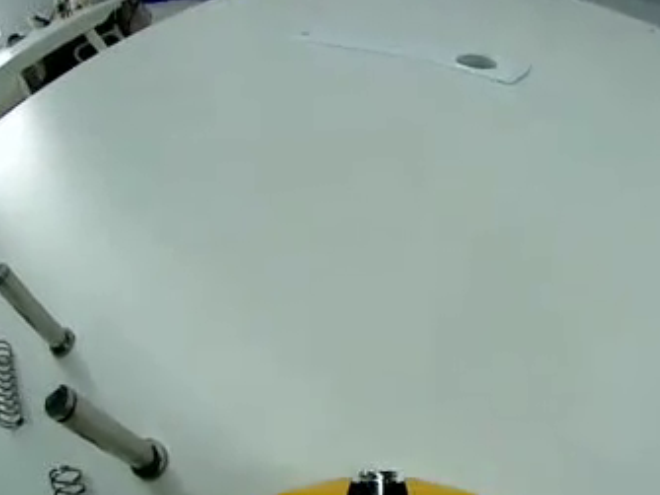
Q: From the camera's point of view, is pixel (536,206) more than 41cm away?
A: No
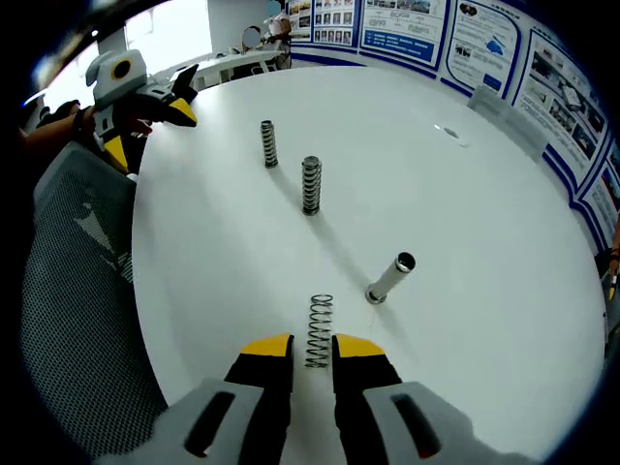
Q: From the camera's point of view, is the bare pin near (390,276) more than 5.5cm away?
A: Yes
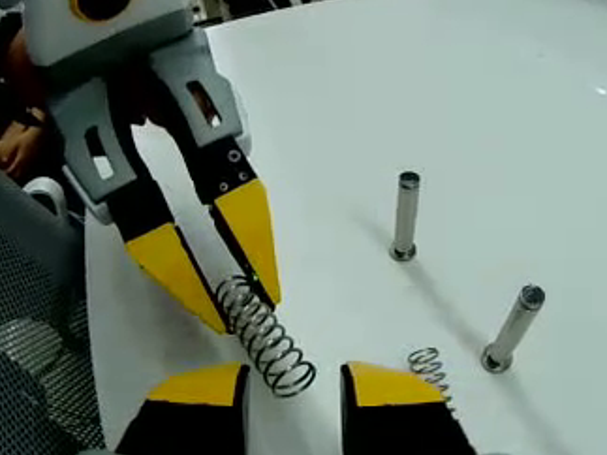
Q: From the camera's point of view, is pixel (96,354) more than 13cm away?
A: Yes
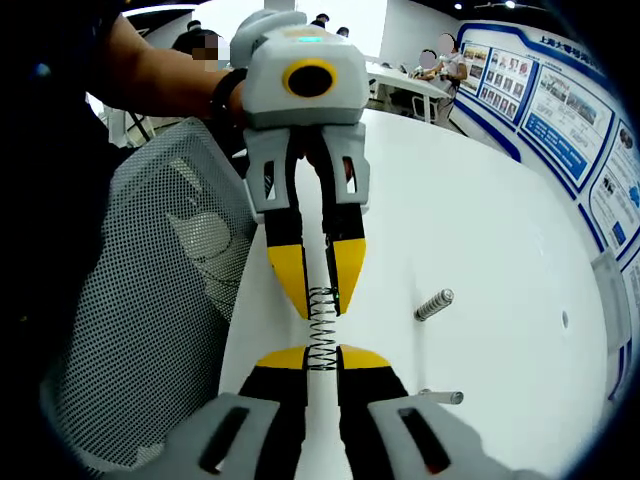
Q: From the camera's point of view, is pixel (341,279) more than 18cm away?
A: No
